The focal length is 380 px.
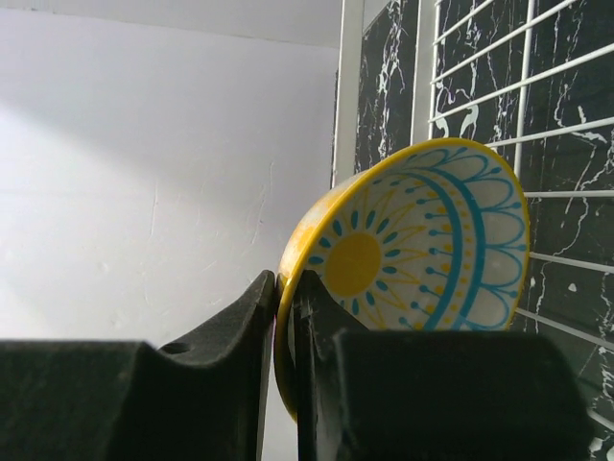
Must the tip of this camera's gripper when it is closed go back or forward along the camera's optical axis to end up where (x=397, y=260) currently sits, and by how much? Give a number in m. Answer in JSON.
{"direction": "forward", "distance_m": 0.040}

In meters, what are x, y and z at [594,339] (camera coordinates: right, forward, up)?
(0.139, 0.181, -0.051)

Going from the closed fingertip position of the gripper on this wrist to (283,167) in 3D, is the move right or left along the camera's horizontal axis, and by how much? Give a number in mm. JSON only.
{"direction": "left", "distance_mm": 38}

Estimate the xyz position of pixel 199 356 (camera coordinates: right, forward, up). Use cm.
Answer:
(-1.2, 4.0, -1.3)

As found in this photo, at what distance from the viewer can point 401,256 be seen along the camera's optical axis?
18.9 centimetres

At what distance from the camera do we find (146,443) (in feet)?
0.116

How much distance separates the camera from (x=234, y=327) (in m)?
0.085

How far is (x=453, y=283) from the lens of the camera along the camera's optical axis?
0.191m

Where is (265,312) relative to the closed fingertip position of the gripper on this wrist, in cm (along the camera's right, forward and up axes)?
(-0.4, -4.3, -0.5)

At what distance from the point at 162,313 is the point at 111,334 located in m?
0.103

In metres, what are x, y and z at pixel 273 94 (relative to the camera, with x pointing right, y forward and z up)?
(-0.062, 0.693, 0.256)

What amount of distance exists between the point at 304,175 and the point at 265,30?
0.849 ft

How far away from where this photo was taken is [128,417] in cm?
3.1

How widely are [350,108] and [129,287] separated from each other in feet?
2.028

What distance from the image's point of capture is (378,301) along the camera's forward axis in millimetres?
190

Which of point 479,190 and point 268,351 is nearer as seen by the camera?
point 268,351

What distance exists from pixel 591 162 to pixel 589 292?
0.211ft

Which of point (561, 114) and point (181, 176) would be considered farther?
point (181, 176)

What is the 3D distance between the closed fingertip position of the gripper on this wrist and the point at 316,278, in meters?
0.023

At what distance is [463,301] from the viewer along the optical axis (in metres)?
0.190

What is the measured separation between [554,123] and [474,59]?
10.5cm

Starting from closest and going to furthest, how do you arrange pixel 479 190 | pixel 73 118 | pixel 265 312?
pixel 265 312 → pixel 479 190 → pixel 73 118

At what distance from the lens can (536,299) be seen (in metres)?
0.217

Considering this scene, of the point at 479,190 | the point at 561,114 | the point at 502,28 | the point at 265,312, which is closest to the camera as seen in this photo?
the point at 265,312

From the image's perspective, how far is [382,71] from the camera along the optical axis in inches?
18.58

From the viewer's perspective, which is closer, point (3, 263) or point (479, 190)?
point (479, 190)
